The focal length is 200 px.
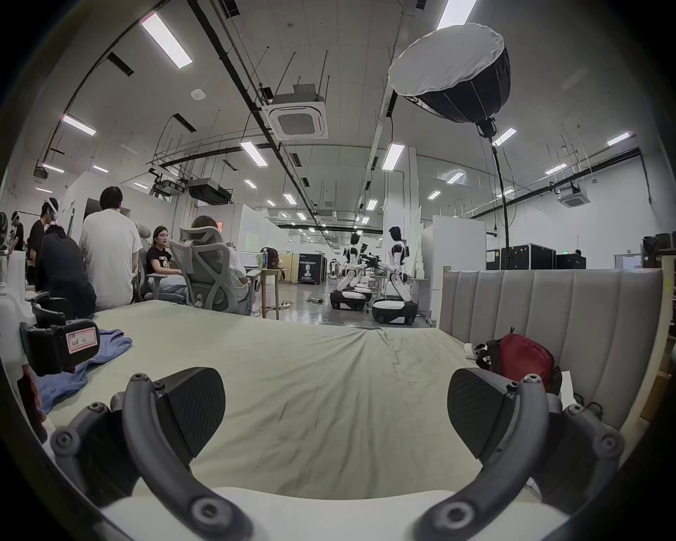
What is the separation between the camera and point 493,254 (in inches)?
147.59

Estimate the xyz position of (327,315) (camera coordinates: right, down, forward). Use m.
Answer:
(-0.187, 0.773, 3.387)

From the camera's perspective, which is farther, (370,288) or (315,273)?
(315,273)

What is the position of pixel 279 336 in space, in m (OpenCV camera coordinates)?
(-0.261, 0.290, 0.836)

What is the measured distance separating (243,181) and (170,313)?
24.100 ft

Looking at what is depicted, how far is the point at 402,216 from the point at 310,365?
6.029m

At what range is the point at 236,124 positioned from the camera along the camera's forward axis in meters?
4.205

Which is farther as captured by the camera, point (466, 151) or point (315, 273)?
point (315, 273)

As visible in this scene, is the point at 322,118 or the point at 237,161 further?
the point at 237,161

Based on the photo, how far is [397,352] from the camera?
0.735 meters

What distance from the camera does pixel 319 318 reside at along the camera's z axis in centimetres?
315.1

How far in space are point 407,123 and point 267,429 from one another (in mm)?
6169

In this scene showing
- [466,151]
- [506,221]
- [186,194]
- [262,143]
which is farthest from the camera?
[186,194]

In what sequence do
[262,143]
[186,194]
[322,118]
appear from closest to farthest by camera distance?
[322,118] < [262,143] < [186,194]

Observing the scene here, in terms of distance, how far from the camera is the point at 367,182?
259.90 inches

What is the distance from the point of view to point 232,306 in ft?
4.328

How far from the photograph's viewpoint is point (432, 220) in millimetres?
2943

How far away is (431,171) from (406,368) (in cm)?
729.4

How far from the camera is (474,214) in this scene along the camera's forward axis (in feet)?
20.806

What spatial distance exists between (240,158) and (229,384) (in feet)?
24.525

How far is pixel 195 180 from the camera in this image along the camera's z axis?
17.150 feet

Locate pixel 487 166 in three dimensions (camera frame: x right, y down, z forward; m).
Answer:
(5.187, -3.615, 5.055)

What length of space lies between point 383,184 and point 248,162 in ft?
15.920
